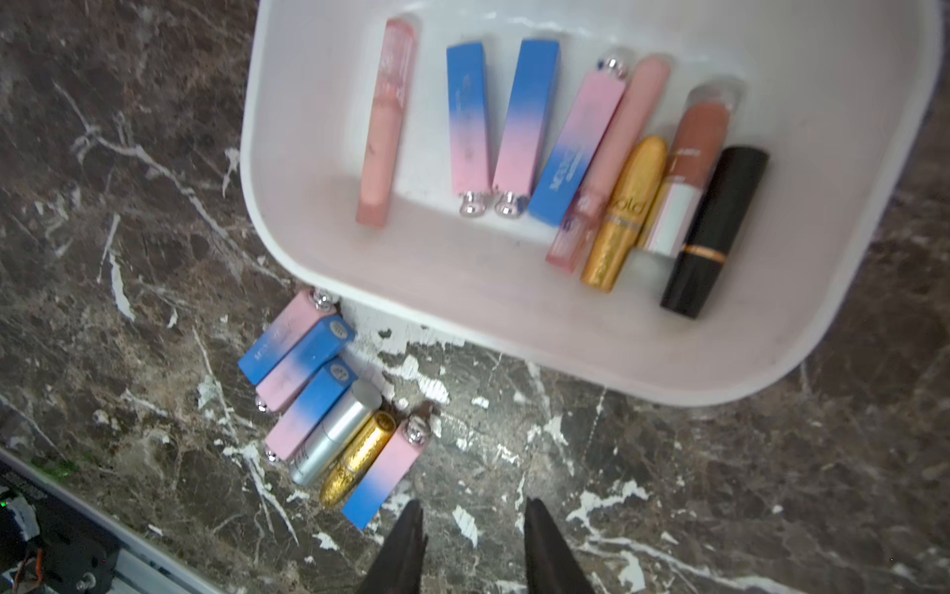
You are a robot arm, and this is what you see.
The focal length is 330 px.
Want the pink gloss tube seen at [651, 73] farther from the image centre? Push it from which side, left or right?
Left
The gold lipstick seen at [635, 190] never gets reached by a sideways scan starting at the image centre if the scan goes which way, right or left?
Left
